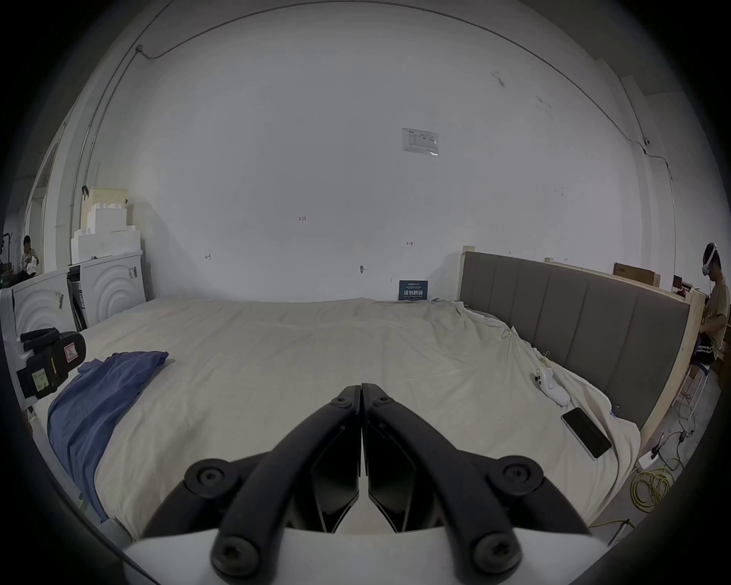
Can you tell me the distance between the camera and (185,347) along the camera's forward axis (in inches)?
21.25

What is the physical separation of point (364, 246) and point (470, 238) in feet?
2.194

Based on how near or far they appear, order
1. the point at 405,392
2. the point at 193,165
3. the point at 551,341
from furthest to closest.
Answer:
the point at 193,165 > the point at 551,341 > the point at 405,392

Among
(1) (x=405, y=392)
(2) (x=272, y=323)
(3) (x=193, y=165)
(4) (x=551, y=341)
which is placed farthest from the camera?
(3) (x=193, y=165)

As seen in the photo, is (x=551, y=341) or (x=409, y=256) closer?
(x=551, y=341)

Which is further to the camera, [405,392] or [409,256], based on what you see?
[409,256]

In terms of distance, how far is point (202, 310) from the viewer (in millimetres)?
898

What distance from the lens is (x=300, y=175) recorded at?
1072 mm

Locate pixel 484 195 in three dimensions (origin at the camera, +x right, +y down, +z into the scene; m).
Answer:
(0.757, -0.621, 1.161)

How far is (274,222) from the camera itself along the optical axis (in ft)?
3.686

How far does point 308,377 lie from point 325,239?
0.842 metres

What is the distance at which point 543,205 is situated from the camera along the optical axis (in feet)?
3.903

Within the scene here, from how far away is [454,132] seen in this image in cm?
104.6

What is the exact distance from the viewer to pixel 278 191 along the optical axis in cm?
108.4

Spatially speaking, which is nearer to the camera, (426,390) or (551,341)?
(426,390)

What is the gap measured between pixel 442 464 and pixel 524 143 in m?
1.925

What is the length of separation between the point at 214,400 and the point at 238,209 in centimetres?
110.9

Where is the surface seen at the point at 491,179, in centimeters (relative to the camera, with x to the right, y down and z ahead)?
(81.8, -73.9, 113.5)

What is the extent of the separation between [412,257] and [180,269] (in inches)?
60.74

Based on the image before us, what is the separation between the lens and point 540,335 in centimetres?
54.6

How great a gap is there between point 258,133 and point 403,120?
2.887 feet

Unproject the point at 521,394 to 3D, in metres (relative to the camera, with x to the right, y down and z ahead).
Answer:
(0.375, 0.244, 0.399)

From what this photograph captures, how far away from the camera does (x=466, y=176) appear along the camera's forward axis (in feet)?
3.692
